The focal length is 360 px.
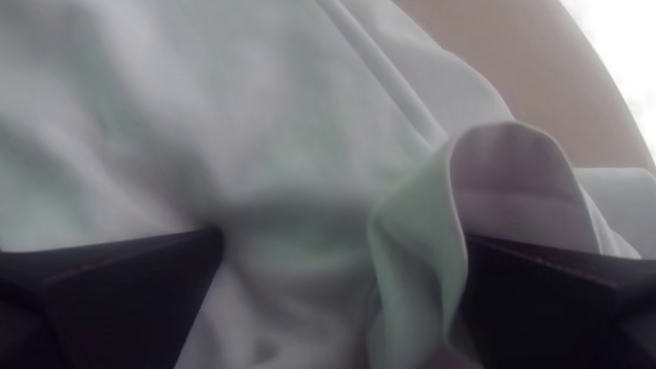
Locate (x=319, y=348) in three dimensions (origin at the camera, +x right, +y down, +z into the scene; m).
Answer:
(-0.003, 0.054, 0.107)

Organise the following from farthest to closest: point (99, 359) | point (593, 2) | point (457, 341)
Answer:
1. point (593, 2)
2. point (457, 341)
3. point (99, 359)

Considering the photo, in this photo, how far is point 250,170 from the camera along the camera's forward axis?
0.359ft

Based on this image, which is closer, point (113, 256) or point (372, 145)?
point (113, 256)

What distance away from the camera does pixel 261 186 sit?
110 mm

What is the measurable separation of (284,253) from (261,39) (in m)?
0.075

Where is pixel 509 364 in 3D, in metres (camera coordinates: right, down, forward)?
(0.043, 0.045, 0.070)

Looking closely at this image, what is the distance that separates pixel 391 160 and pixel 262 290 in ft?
0.204

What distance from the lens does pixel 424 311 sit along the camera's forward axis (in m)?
0.098

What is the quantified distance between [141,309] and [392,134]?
0.320 ft

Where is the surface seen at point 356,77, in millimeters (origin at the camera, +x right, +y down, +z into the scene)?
(10, -38, 123)

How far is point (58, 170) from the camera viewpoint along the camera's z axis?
0.095m

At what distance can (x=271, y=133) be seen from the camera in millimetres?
115

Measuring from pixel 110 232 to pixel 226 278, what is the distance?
0.040 metres

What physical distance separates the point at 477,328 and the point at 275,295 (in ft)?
0.205

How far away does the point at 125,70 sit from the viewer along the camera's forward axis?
106 mm

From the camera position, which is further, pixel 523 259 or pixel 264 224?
pixel 264 224

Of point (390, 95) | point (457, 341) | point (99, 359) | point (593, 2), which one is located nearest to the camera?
point (99, 359)

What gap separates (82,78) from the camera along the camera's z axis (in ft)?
0.340

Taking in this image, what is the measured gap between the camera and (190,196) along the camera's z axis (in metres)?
0.105

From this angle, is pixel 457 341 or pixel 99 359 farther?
pixel 457 341

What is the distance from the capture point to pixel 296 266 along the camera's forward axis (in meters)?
0.113

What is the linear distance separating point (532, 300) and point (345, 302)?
0.063 m
